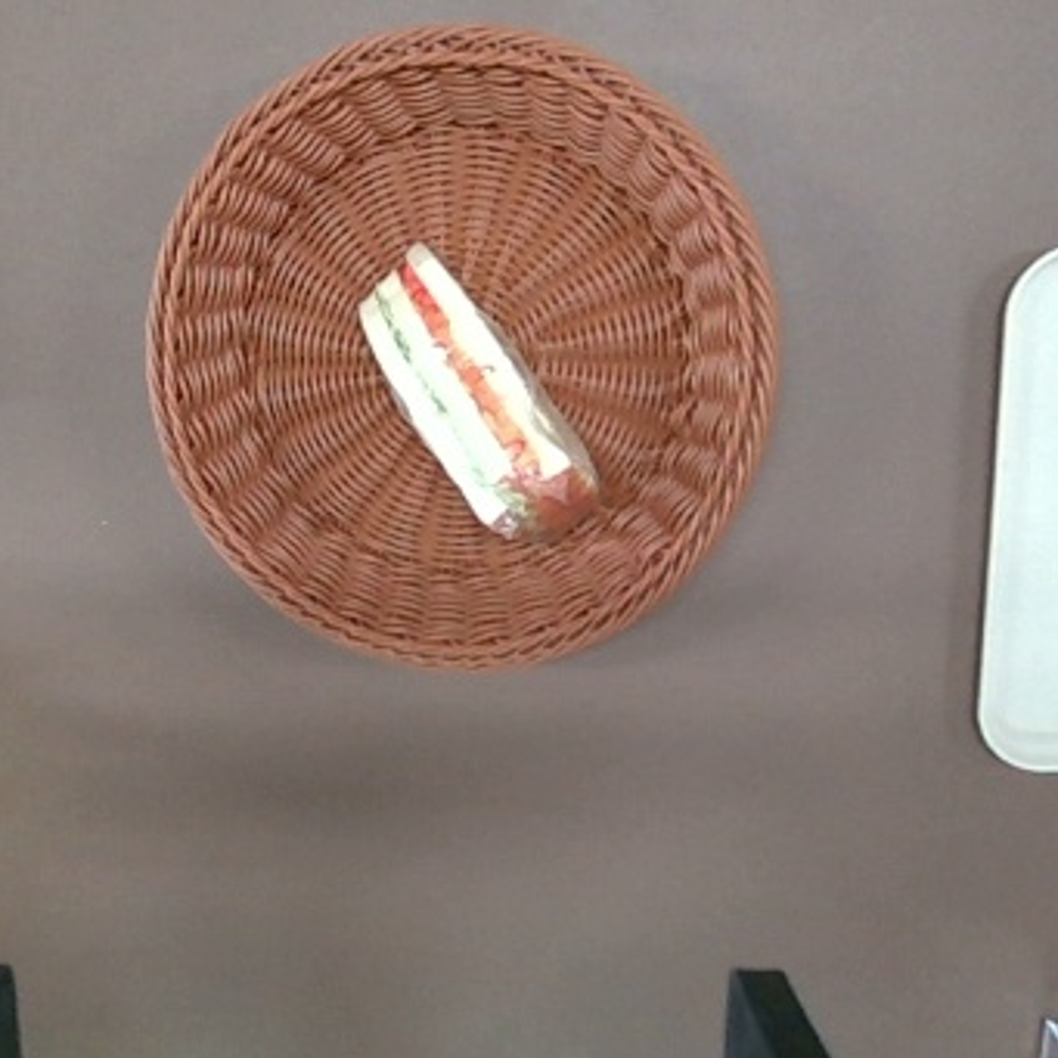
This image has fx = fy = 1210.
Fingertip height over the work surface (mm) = 475
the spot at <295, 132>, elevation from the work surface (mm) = 40
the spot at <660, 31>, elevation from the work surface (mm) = 0
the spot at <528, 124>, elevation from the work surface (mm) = 19
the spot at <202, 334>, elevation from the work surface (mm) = 33
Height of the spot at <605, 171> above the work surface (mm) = 15
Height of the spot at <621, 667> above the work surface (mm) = 0
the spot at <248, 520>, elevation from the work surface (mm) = 39
